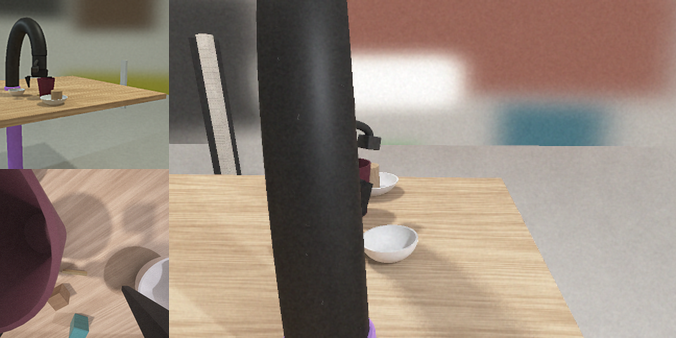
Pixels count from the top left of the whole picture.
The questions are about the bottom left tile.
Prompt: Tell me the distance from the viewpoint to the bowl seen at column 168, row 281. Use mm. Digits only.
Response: 146

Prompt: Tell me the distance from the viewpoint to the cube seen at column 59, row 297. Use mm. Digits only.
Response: 125

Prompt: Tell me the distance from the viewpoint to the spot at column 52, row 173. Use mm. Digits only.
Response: 107

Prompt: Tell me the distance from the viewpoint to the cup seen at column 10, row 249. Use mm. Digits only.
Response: 95

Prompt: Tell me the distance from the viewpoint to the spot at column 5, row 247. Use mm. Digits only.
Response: 91

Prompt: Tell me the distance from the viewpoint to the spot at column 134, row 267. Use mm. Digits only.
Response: 143

